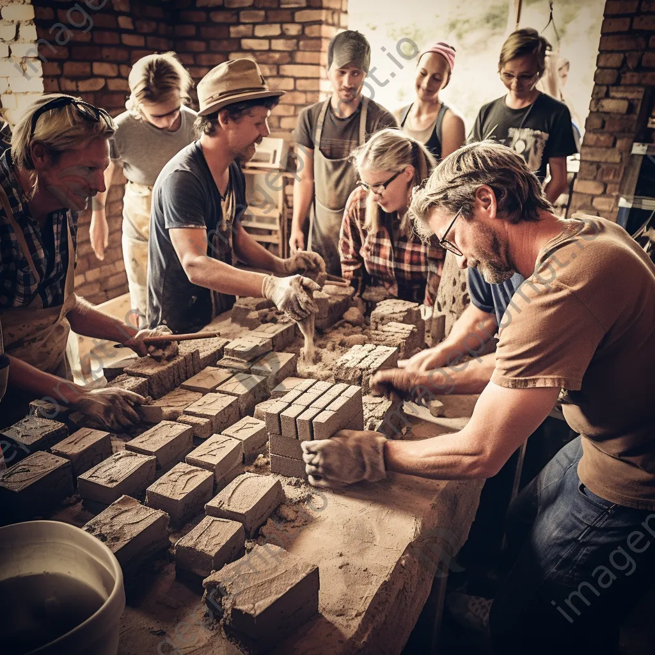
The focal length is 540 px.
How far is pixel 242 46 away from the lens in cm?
693

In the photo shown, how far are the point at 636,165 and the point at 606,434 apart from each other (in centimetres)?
403

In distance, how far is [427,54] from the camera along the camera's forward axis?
4707mm

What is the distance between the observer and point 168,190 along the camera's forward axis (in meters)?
3.26

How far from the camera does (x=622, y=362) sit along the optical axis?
1.88 m

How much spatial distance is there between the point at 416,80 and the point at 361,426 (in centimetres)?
356

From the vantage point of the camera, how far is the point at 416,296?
4160mm

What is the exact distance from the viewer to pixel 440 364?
3020 millimetres

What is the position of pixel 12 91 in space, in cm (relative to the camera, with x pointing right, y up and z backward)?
(-312, 233, -539)

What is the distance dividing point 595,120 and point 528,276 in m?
4.48

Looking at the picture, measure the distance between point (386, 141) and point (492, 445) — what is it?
2356 mm

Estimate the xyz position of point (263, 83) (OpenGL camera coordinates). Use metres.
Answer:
(-0.41, 1.55, -3.46)

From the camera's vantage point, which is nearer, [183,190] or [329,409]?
[329,409]

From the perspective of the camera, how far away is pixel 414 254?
12.9 feet

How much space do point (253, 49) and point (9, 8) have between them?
2.73 metres

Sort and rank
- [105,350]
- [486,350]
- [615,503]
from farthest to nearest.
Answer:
1. [105,350]
2. [486,350]
3. [615,503]

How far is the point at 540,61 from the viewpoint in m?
4.52

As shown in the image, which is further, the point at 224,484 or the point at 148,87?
the point at 148,87

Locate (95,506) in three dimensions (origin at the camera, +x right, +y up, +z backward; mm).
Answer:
(-898, -695, -2109)

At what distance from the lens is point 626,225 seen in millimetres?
5148

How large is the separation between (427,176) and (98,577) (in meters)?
3.17

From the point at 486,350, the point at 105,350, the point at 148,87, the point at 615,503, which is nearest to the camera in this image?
the point at 615,503

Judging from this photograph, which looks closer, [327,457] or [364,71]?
[327,457]
